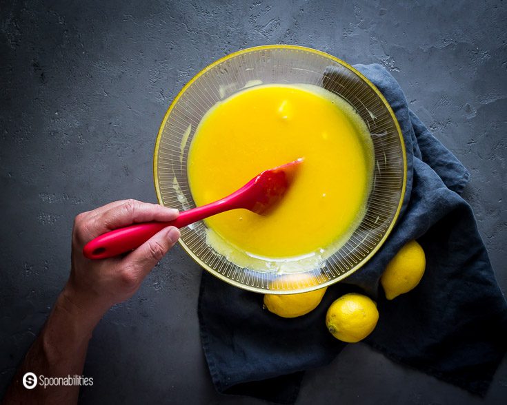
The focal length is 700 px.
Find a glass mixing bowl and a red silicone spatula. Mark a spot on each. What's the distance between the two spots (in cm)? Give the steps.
Glass mixing bowl: at (283, 74), depth ≈ 79.3 cm
Red silicone spatula: at (242, 198), depth ≈ 74.1 cm
Difference in the image plane ≈ 14.9 cm
Depth difference = 79.3 - 74.1 = 5.2 cm
Distance = sqrt(difference in the image plane^2 + depth difference^2) = sqrt(14.9^2 + 5.2^2) = 15.8 cm
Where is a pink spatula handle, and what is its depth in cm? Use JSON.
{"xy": [149, 230], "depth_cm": 70.5}
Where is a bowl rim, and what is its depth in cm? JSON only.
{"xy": [339, 63], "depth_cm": 76.4}
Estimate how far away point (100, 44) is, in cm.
89.5
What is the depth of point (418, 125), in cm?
84.9
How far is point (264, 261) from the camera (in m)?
0.795
